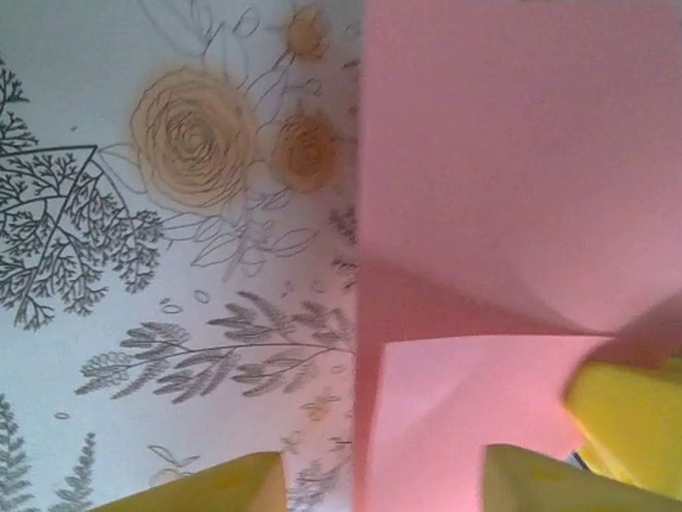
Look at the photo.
viewer distance to the surface at (675, 386): 13 cm
depth of the surface at (350, 288): 22 cm
depth to the surface at (459, 434): 14 cm
depth to the surface at (257, 332): 19 cm
camera range to the surface at (199, 311): 17 cm
